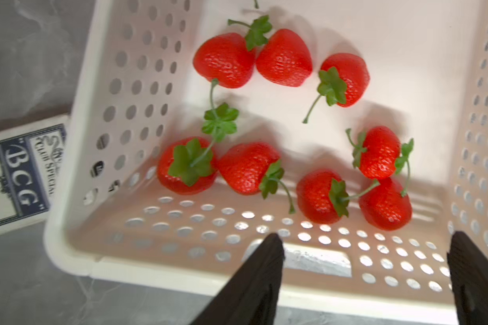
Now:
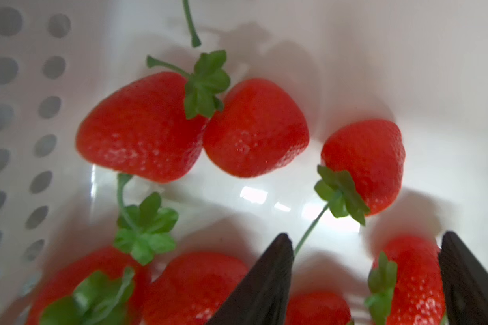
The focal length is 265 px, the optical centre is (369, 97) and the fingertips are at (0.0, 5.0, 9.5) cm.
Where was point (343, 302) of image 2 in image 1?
[338, 175]
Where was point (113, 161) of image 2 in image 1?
[210, 71]
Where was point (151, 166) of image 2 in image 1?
[229, 76]
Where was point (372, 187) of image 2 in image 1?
[348, 84]
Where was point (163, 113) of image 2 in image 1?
[235, 47]
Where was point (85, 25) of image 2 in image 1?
[195, 5]
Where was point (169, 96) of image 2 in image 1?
[238, 39]
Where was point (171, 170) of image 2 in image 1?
[239, 79]
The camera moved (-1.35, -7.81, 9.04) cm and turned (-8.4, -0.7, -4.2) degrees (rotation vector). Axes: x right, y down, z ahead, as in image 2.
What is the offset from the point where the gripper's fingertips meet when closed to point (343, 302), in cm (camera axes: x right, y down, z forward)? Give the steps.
Same point in image 1: (338, 175)
Lens distortion: small
Without the rotation = (338, 175) rotated by (8.4, 0.7, 4.2) degrees = (338, 132)
Shift in y = 132 - 302 = -170 px
Pixels from centre = 132 - 97 = 35 px
Depth = (focal length · move down - pixels from centre · move ahead) / shift = (265 · (-7.81) - 35 · 9.04) / (-170) = (-2069.65 - 316.4) / (-170) = -2386.05 / (-170) = 14.0 cm
Right of the camera ≈ -1.4 cm
Down from the camera ≈ 10.2 cm
From the fingertips = (right, down, depth) - fingertips = (-1.4, 10.2, 14.0) - (0.0, 5.0, 9.5) = (-1.4, 5.2, 4.5) cm
Is that point where the fingertips would close? no
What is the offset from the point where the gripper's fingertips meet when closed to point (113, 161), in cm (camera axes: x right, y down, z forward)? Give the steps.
Same point in image 1: (210, 71)
Lens distortion: small
Without the rotation = (210, 71) rotated by (8.4, 0.7, 4.2) degrees = (214, 19)
Shift in y = 19 - 161 = -142 px
Pixels from centre = 19 - 97 = -78 px
Depth = (focal length · move down - pixels from centre · move ahead) / shift = (265 · (-7.81) - (-78) · 9.04) / (-142) = (-2069.65 - (-705.12)) / (-142) = -1364.53 / (-142) = 9.6 cm
Right of the camera = (x - centre x) · depth / focal length = (113 - 369) · 9.6 / 265 = -9.3 cm
Down from the camera = (y - centre y) · depth / focal length = (161 - 97) · 9.6 / 265 = 2.3 cm
From the fingertips = (right, down, depth) - fingertips = (-9.3, 2.3, 9.6) - (0.0, 5.0, 9.5) = (-9.3, -2.7, 0.1) cm
Is that point where the fingertips would close? no
